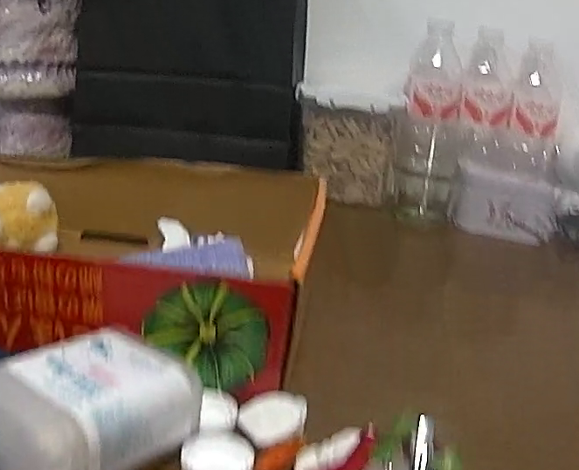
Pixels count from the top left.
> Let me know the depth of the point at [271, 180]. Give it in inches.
19.7
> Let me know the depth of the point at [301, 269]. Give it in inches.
11.6
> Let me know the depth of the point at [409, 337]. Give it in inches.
16.2
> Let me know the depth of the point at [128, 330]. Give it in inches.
11.6
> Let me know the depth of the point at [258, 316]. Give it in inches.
11.3
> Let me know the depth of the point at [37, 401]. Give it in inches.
8.6
